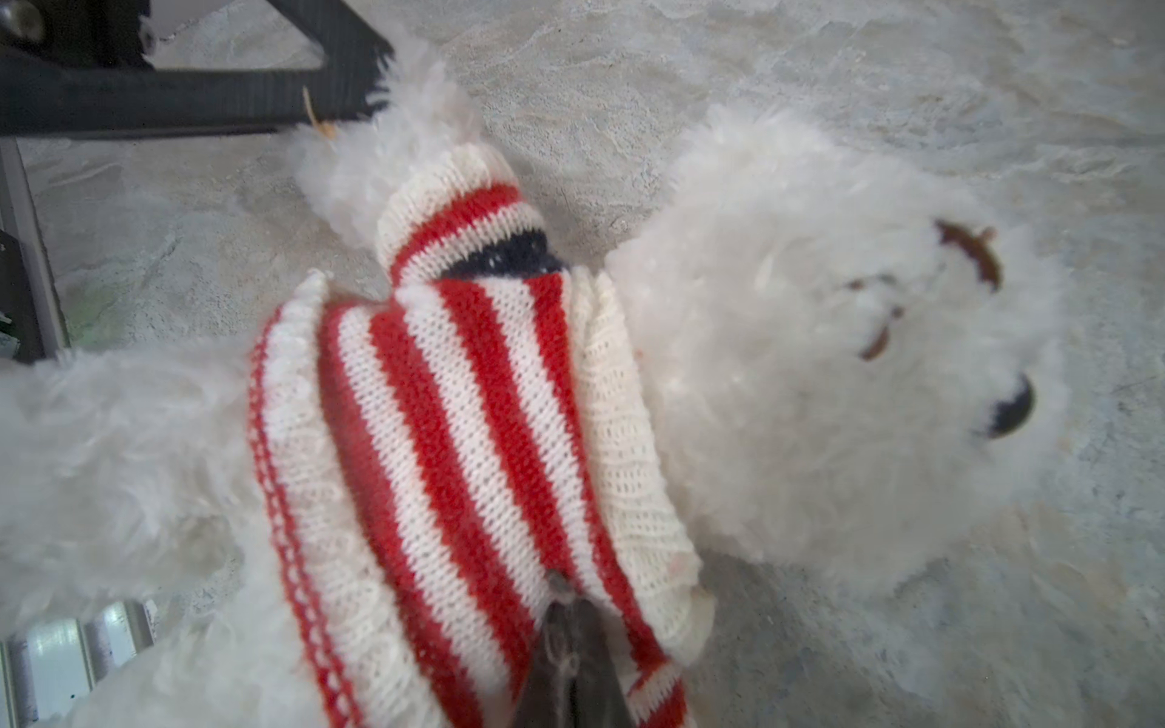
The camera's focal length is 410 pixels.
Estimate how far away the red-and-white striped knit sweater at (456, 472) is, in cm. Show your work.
Real size ≈ 7.8 cm
Edges: (272, 531), (647, 413)
Apparent size = sqrt((647 - 272)^2 + (531 - 413)^2) = 393 px
Depth = focal length * real size / apparent size = 410 * 7.8 / 393 = 8.1 cm
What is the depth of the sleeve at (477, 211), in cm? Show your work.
Real size ≈ 3.9 cm
Edges: (382, 218), (534, 208)
Apparent size = sqrt((534 - 382)^2 + (218 - 208)^2) = 152 px
Depth = focal length * real size / apparent size = 410 * 3.9 / 152 = 10.5 cm
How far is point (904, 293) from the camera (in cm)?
7.6
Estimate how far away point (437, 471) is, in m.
0.086
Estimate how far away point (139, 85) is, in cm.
8.5
